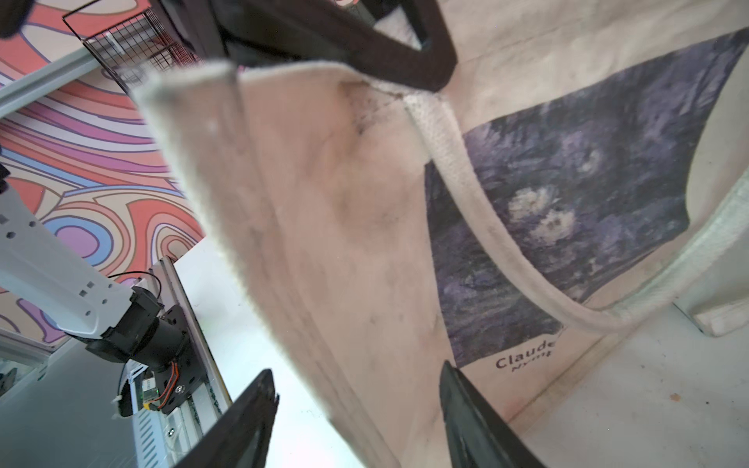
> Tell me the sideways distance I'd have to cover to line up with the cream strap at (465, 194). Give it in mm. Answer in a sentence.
Taken left-right from the claw, the cream strap at (465, 194) is located 44 millimetres to the right.
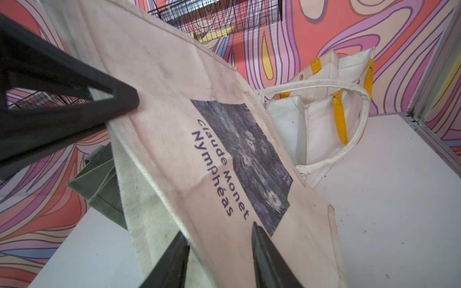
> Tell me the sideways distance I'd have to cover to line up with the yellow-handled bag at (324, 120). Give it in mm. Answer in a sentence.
Taken left-right from the claw, the yellow-handled bag at (324, 120) is located 225 millimetres to the right.
